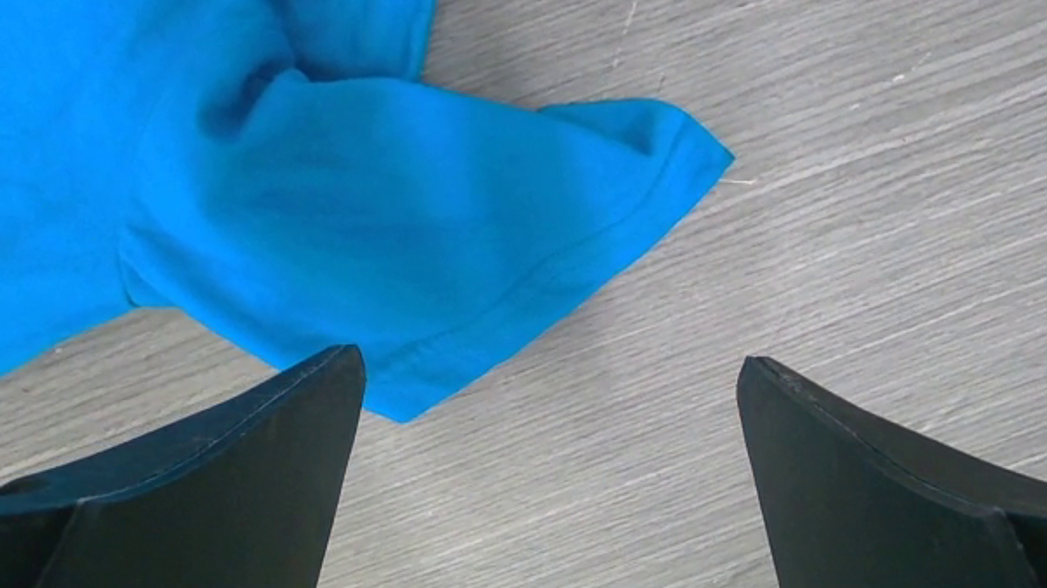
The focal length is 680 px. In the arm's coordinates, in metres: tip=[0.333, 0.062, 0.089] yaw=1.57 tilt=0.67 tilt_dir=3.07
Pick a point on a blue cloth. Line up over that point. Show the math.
Blue cloth: pixel (230, 152)
Spot straight below the gripper: (538, 303)
Offset right in the image ≈ -0.087 m
Offset up in the image ≈ 0.047 m
Image right, in the arm's axes = (cos(yaw), sin(yaw)) = (cos(1.57), sin(1.57)) = (0.001, 1.000)
Image up, in the arm's axes = (-sin(yaw), cos(yaw)) = (-1.000, 0.001)
Move = offset right * image right + offset up * image up = -0.087 * (0.001, 1.000) + 0.047 * (-1.000, 0.001) = (-0.047, -0.087) m
Goal = tip + move = (0.333, 0.062) + (-0.047, -0.087) = (0.286, -0.025) m
Distance to move = sqrt((-0.047)^2 + (-0.087)^2) = 0.099 m
Already lined up (within 0.02 m)? 0.099 >= 0.02, so no
